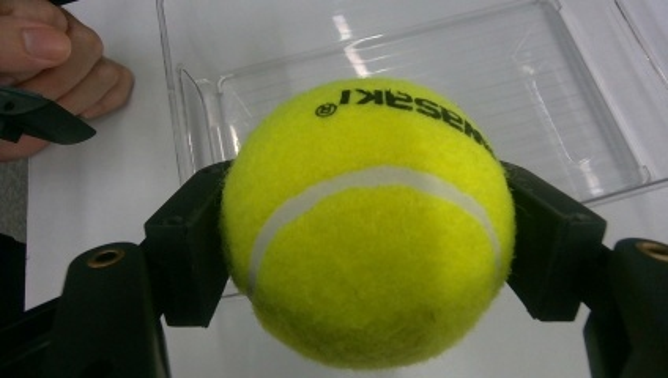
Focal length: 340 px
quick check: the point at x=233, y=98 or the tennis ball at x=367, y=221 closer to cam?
the tennis ball at x=367, y=221
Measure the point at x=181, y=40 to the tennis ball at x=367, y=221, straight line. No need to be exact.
approximately 11 inches
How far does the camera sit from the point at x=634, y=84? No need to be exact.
approximately 9 inches
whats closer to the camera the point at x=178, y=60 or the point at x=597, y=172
the point at x=597, y=172
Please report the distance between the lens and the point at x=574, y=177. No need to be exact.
approximately 9 inches
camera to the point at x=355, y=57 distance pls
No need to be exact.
approximately 10 inches
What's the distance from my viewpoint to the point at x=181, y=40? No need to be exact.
approximately 10 inches
